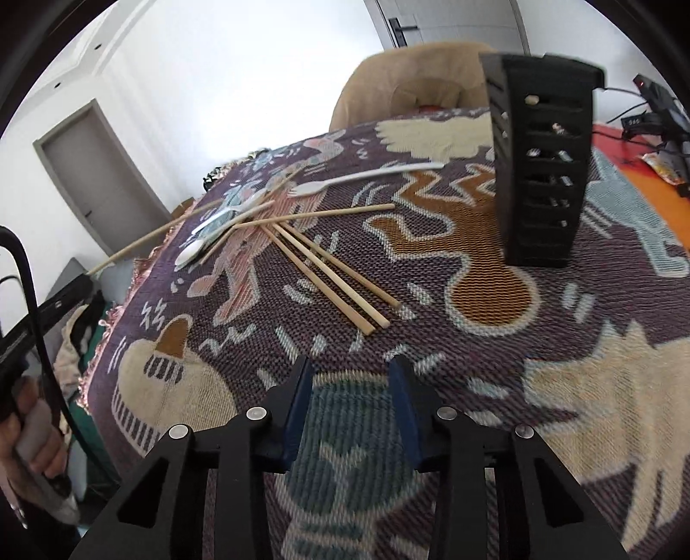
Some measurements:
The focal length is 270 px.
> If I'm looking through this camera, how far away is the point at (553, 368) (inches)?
About 3.8 in
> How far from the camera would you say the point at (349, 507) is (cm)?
About 9.2 cm
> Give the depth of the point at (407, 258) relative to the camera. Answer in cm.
About 17.6 cm
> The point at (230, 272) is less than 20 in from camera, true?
Yes
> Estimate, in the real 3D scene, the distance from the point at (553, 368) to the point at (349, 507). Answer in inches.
About 4.5 in
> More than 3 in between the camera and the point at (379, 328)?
Yes
